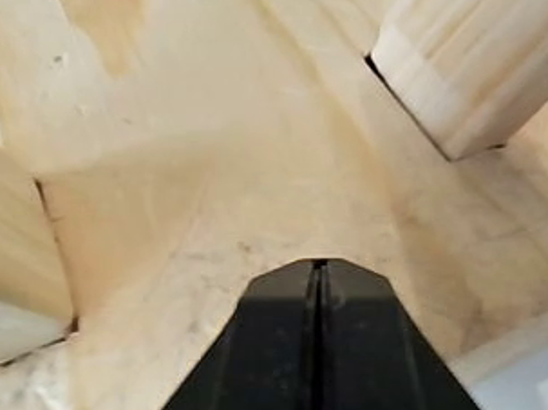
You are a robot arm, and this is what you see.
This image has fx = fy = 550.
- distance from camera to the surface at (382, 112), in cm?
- About 13.4 centimetres.
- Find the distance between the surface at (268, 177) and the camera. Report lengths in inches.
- Somewhere near 4.9 inches.
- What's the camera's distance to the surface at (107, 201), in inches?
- Its depth is about 4.9 inches.
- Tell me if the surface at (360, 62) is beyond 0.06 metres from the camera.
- Yes.
